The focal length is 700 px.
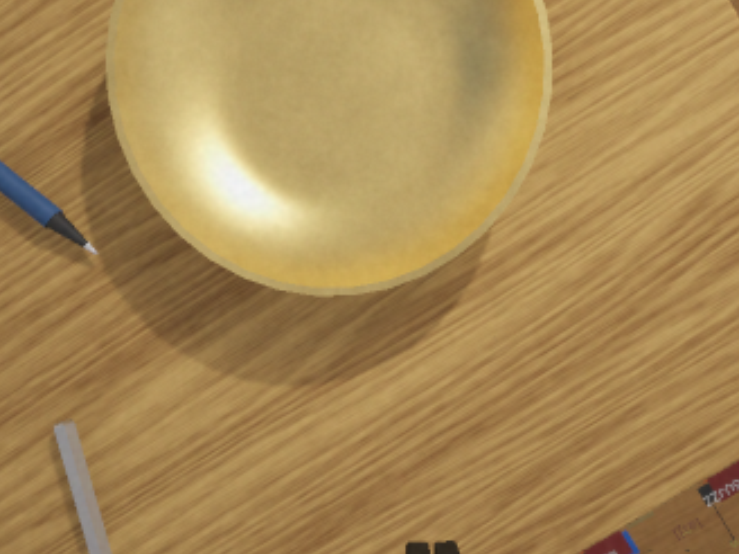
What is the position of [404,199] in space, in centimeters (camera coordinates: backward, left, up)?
(-27.2, -1.4, 3.0)

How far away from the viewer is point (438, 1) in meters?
0.265

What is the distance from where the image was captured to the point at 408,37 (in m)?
0.270

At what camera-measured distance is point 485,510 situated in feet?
0.949

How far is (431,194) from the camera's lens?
0.880 ft

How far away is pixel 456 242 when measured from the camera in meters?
0.251

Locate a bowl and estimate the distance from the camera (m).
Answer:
(330, 70), 0.273 m

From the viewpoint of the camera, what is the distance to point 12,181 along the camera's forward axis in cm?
27.8

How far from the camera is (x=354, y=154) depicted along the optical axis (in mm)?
275

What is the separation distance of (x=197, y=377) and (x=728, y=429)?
0.221 m

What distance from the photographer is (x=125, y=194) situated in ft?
0.936

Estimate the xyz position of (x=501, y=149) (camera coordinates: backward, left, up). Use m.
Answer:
(-0.256, -0.049, 0.047)
